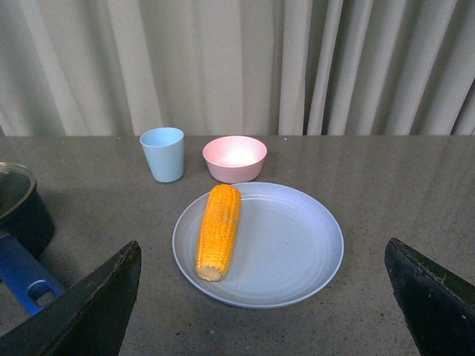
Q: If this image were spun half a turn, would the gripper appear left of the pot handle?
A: Yes.
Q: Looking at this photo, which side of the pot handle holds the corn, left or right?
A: Right.
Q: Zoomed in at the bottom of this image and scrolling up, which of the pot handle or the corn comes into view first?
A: The pot handle.
